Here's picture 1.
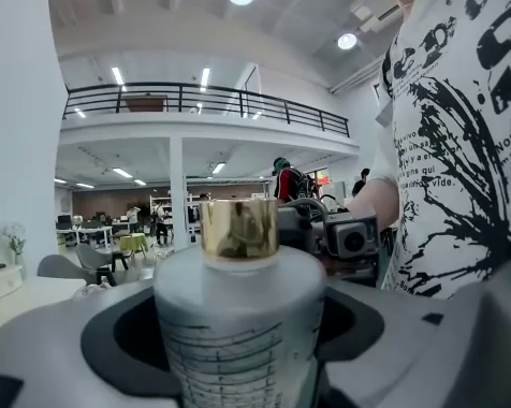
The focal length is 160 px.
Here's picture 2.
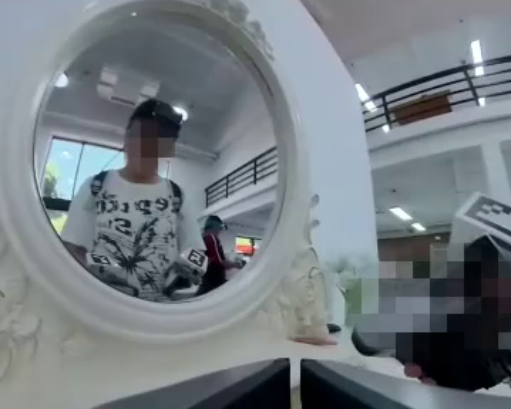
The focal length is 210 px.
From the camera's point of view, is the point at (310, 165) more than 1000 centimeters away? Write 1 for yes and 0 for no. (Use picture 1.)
0

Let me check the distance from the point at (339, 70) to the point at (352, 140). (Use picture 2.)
44 centimeters or so.

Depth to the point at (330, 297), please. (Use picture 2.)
Its depth is about 47 centimeters.

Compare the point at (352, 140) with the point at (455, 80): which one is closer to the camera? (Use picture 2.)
That's the point at (352, 140).

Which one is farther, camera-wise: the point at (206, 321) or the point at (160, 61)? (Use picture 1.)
the point at (160, 61)

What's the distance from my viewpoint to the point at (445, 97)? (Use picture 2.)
226 centimeters.

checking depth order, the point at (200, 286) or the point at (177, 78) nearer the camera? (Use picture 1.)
Closer: the point at (200, 286)

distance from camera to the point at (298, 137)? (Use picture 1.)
386 centimeters, roughly.

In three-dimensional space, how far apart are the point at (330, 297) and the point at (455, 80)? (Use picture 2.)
I'd say 372 centimeters.

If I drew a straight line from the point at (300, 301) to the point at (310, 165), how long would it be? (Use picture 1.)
Roughly 608 centimeters.

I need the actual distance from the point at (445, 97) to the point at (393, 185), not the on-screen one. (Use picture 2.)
That's roughly 165 centimeters.

